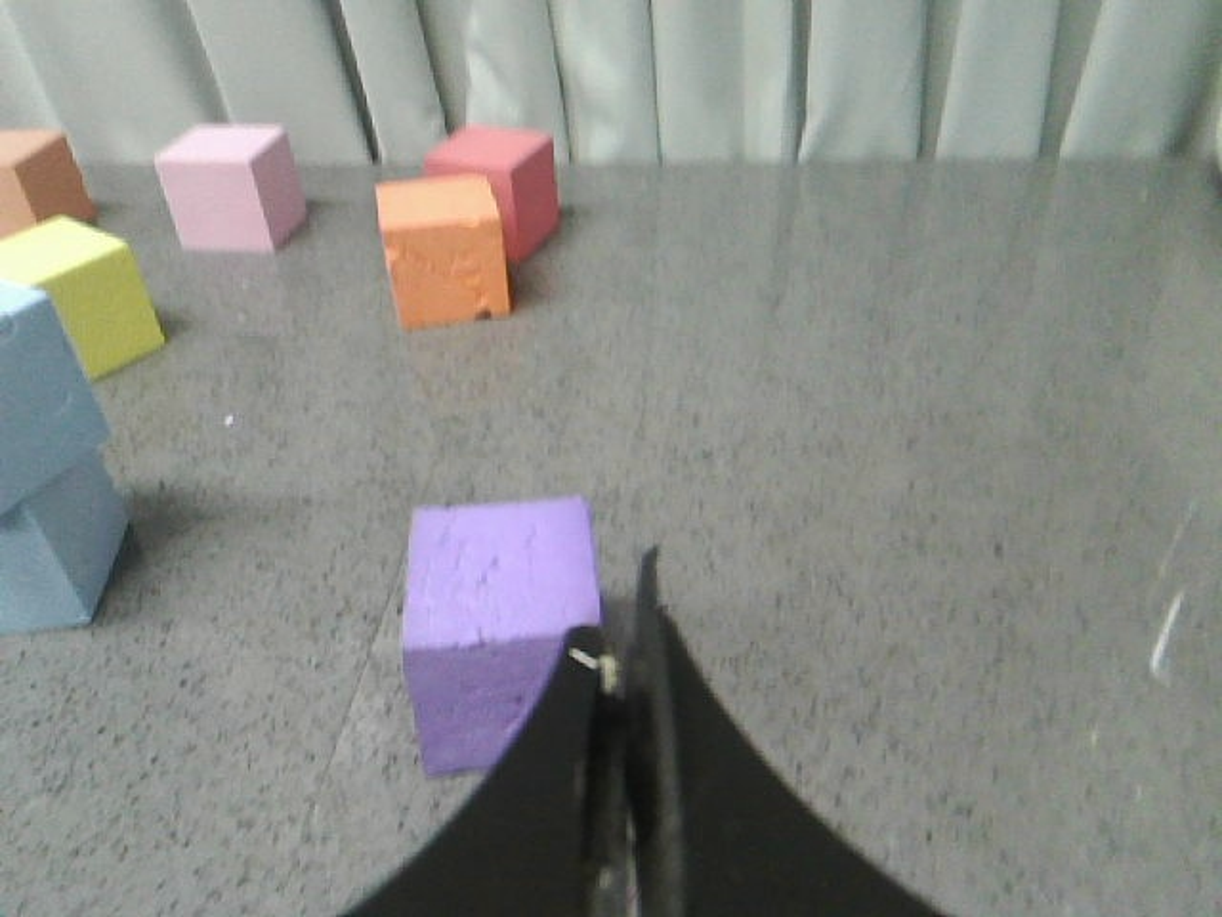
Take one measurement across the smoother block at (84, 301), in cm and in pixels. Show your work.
Physical size ≈ 8.7 cm
Endpoints: (44, 222), (117, 367)
Size in pixels = √((117 − 44)² + (367 − 222)²) = 162 px
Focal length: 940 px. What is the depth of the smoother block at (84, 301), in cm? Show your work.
Distance = focal length × physical size ÷ size in pixels = 940 × 8.7 ÷ 162 = 50.5 cm
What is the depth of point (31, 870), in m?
0.279
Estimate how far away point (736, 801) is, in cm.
7.5
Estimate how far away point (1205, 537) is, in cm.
37.7
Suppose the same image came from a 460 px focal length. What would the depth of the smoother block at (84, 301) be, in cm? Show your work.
Distance = focal length × physical size ÷ size in pixels = 460 × 8.7 ÷ 162 = 24.7 cm
